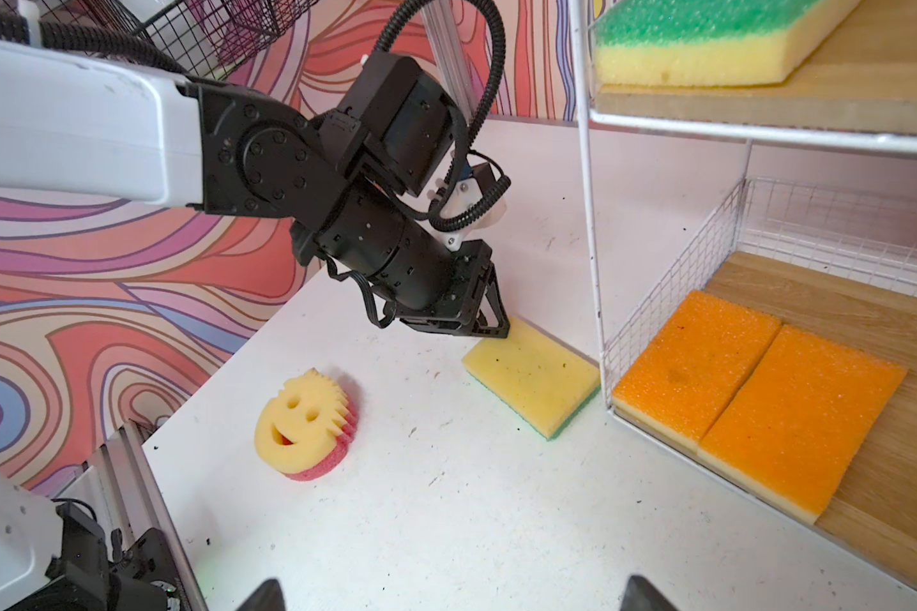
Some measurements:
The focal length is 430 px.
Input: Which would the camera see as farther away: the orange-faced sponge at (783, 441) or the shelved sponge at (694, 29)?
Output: orange-faced sponge
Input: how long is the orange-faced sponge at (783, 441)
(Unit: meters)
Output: 0.116
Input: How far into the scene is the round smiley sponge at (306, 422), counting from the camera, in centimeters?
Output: 42.9
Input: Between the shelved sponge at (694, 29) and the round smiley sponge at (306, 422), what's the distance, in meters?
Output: 0.398
